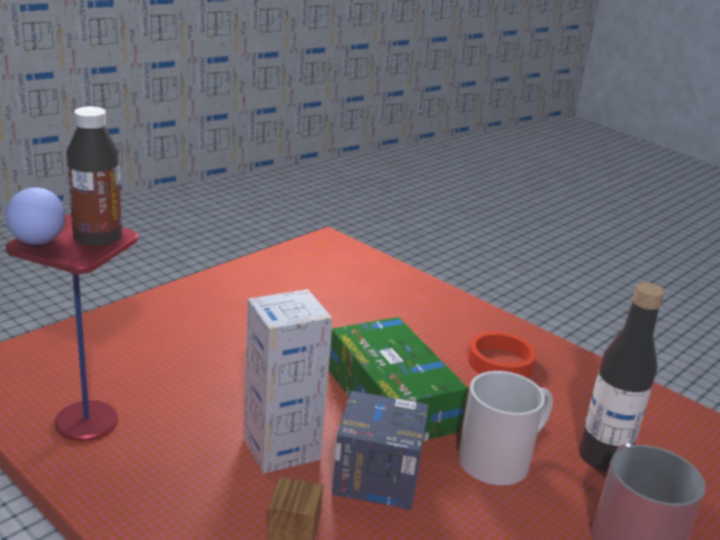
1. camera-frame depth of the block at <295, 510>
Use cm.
84.5
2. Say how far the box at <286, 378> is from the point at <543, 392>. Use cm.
30.9
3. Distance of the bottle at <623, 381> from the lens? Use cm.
96.1
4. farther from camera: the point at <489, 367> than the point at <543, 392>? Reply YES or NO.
YES
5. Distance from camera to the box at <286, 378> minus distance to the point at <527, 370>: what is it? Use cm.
-26.4
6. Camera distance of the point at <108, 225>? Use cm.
88.3
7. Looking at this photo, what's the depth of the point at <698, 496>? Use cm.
86.8
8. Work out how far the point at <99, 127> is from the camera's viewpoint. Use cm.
84.6
